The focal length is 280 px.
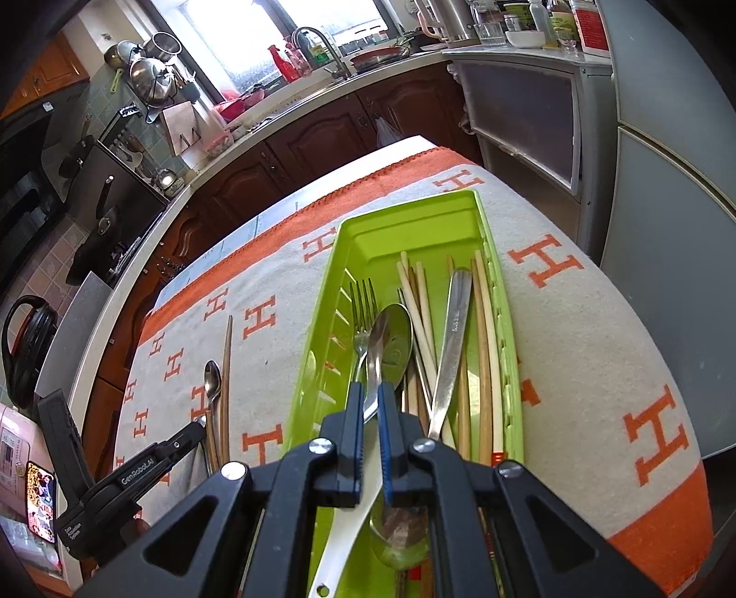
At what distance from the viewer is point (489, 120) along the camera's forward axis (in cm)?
68.6

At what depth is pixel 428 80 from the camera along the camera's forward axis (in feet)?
2.358

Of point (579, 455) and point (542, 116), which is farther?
point (542, 116)

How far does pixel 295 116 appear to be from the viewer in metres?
0.769

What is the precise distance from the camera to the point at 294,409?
0.476 ft

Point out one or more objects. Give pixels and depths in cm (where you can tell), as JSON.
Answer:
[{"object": "sink", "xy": [313, 90]}, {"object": "grey fridge", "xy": [667, 230]}, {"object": "fork", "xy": [363, 303], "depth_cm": 21.8}, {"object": "white-handled steel spoon", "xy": [391, 336], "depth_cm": 18.3}, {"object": "green utensil tray", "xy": [414, 221], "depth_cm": 22.3}]

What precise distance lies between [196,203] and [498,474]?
118.7 centimetres

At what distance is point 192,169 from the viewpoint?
0.942 m

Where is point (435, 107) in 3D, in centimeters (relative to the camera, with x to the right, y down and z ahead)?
(24.4, -77.2, 80.2)

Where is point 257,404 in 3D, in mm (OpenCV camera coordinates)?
(-97, 75, 222)

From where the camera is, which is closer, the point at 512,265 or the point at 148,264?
the point at 512,265

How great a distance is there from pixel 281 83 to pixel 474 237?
1535 mm

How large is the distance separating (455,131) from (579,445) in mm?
1124

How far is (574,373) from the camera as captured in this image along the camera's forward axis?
133 millimetres

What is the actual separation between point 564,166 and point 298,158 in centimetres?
86.0

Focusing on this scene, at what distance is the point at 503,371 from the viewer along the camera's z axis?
137 millimetres

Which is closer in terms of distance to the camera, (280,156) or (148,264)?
(148,264)

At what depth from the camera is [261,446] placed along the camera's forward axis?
0.641 feet
